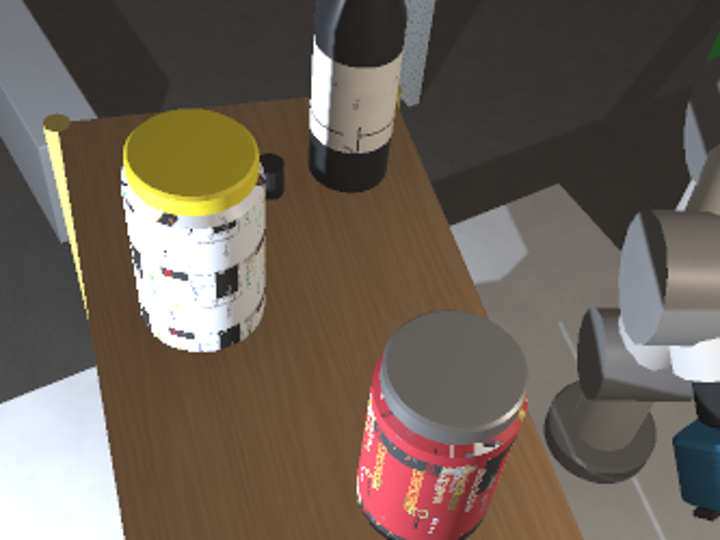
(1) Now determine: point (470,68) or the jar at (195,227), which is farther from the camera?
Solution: Point (470,68)
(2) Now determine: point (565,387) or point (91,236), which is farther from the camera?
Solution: Point (565,387)
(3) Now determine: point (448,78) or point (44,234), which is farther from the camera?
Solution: Point (448,78)
